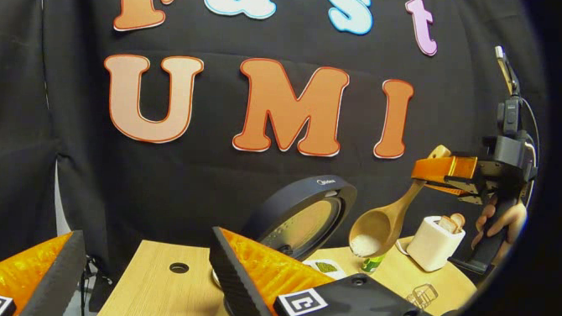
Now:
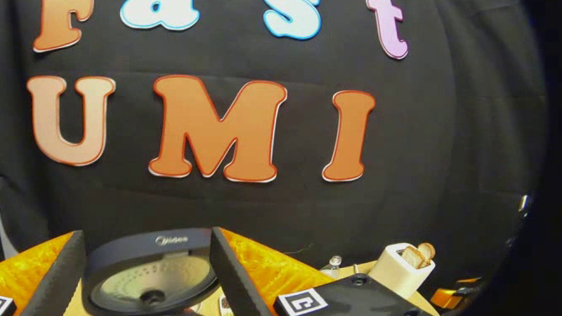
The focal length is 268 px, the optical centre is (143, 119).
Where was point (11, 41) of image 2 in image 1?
[80, 21]
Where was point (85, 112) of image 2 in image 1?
[171, 89]
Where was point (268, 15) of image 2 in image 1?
[332, 12]
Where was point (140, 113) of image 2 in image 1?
[226, 92]
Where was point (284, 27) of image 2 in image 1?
[345, 23]
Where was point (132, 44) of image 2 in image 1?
[216, 28]
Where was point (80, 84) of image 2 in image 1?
[167, 63]
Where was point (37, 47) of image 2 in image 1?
[117, 26]
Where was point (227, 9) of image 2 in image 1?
[298, 4]
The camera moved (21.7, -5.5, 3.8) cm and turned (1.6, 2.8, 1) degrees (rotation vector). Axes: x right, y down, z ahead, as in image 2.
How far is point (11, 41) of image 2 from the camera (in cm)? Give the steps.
Same point in image 1: (80, 21)
Lens distortion: too large to triangulate
Estimated depth ≈ 88.8 cm
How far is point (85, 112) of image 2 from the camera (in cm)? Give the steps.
Same point in image 1: (171, 89)
Lens distortion: small
With the camera's turn undone = (171, 89) rotated by (-1.6, -2.8, -1) degrees = (157, 96)
Shift in x = 157 - 85 = 72 px
Pixels from centre = 157 - 143 = 14 px
Depth = (focal length × move right - pixels from centre × move ahead) / shift = (268 × 21.7 - 14 × 3.8) / 72 = (5815.6 - 53.2) / 72 = 5762.4 / 72 = 80.0 cm
